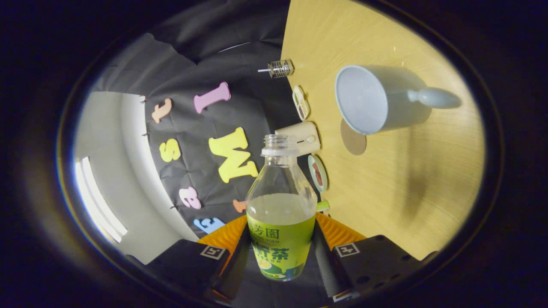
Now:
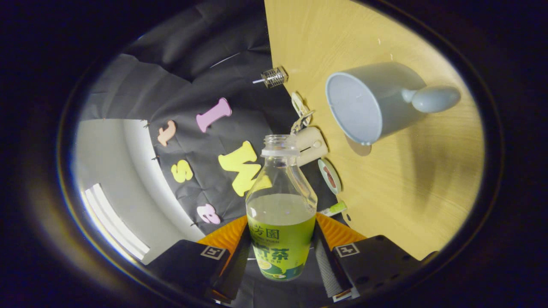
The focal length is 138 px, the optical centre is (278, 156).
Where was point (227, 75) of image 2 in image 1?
[233, 60]
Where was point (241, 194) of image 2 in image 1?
[226, 180]
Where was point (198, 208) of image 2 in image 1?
[181, 190]
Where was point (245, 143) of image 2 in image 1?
[239, 129]
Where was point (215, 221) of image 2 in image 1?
[195, 206]
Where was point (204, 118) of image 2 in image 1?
[202, 100]
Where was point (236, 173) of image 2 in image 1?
[224, 158]
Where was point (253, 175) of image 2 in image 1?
[241, 162]
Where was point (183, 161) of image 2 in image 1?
[172, 140]
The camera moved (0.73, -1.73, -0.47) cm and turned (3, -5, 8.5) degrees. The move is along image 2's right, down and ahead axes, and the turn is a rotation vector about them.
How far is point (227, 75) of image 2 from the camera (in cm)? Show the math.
In image 1: (233, 60)
Lens distortion: too large to triangulate
Depth ~ 71.7 cm
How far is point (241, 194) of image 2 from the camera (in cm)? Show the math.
In image 1: (226, 180)
Lens distortion: too large to triangulate
Depth ~ 91.1 cm
